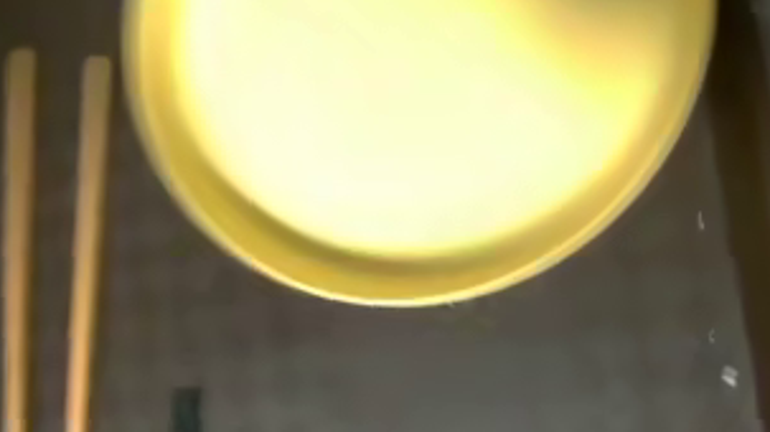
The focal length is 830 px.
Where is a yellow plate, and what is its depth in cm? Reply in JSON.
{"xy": [425, 24], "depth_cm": 27.4}
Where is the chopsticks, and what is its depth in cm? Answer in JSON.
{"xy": [82, 354], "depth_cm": 30.7}
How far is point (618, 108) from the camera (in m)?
0.25
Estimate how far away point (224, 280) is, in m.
0.29
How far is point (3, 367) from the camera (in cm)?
31.9
